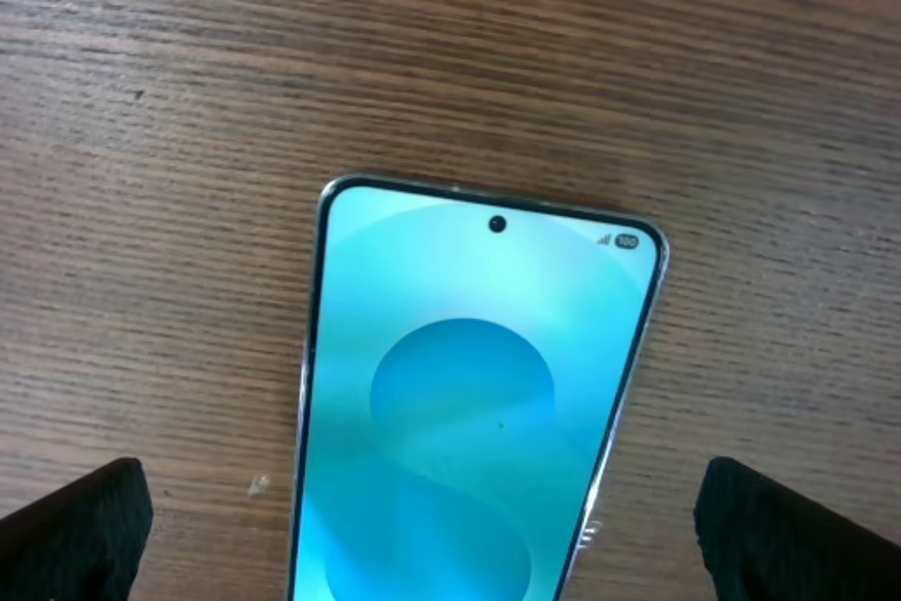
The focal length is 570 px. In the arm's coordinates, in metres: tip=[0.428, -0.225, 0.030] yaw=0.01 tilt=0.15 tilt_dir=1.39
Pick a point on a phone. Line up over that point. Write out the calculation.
Phone: pixel (483, 290)
Going straight down, the gripper lands at: (419, 401)
Gap right in the picture ≈ 0.013 m
Gap up in the picture ≈ 0.026 m
Picture right, in the arm's axes = (cos(yaw), sin(yaw)) = (cos(0.01), sin(0.01)) = (1.000, 0.010)
Picture up, in the arm's axes = (-sin(yaw), cos(yaw)) = (-0.010, 1.000)
Move = gap right * picture right + gap up * picture up = 0.013 * (1.000, 0.010) + 0.026 * (-0.010, 1.000) = (0.013, 0.026) m
Target = tip + move = (0.428, -0.225) + (0.013, 0.026) = (0.441, -0.199) m
Distance to move = sqrt(0.013^2 + 0.026^2) = 0.029 m
Lined up before moving (within 0.02 m)? 0.029 >= 0.02, so no
